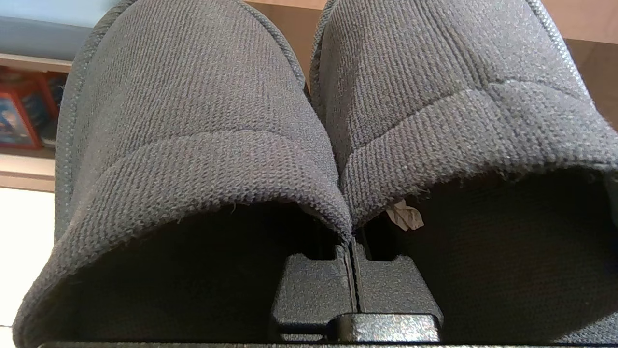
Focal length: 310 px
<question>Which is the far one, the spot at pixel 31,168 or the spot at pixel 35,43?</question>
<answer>spot at pixel 31,168</answer>
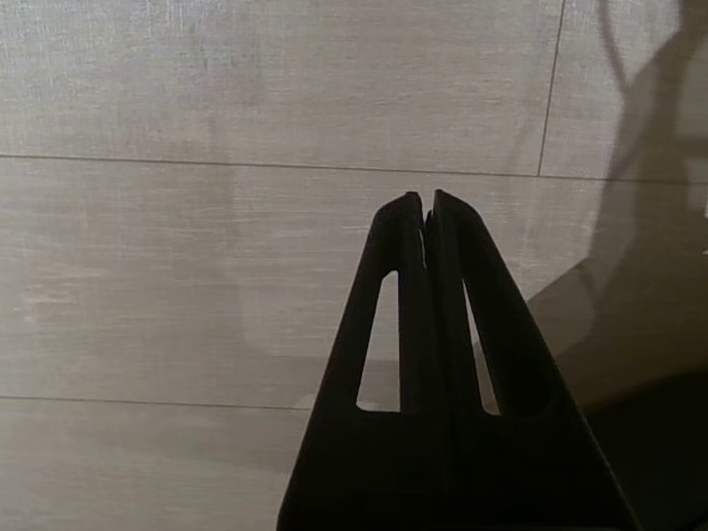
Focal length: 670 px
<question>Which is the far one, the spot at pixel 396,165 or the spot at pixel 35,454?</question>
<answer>spot at pixel 35,454</answer>
